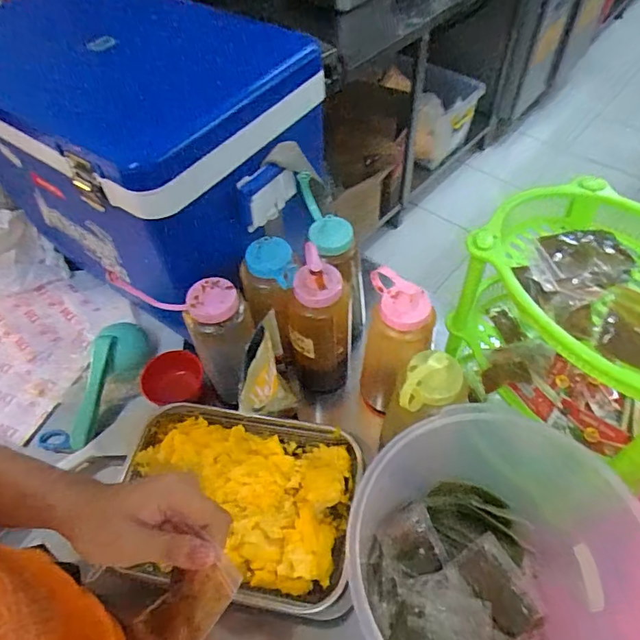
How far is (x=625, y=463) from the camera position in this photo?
0.445m

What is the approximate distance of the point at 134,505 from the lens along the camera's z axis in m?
0.323

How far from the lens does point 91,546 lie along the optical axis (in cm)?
32.0

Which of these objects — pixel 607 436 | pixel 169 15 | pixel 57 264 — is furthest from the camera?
pixel 57 264

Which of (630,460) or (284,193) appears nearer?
(630,460)

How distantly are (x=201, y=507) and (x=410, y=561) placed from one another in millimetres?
337

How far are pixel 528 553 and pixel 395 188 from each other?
56.21 inches

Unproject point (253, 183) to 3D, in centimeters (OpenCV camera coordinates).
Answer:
(-7.9, -16.3, 57.3)

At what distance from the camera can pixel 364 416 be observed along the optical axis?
0.771 m

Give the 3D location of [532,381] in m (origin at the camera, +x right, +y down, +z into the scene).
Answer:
(0.242, 0.070, 0.547)

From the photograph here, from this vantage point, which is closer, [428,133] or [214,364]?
[214,364]

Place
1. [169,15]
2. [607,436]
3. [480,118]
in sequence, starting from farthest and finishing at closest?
[480,118] > [607,436] > [169,15]

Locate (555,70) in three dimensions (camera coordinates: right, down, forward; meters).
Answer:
(1.122, -1.187, 2.293)

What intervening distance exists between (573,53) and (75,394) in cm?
271.1

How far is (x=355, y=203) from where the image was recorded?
1.748 m

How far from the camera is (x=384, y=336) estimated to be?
57.5 centimetres

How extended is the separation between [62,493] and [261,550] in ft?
0.884

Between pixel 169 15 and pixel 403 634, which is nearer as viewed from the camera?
pixel 169 15

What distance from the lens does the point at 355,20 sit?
1663 mm

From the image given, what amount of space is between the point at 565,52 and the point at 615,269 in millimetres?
2391

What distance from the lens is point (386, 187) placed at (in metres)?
1.752

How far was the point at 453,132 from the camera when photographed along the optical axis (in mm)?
2119

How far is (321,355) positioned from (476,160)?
2112 mm
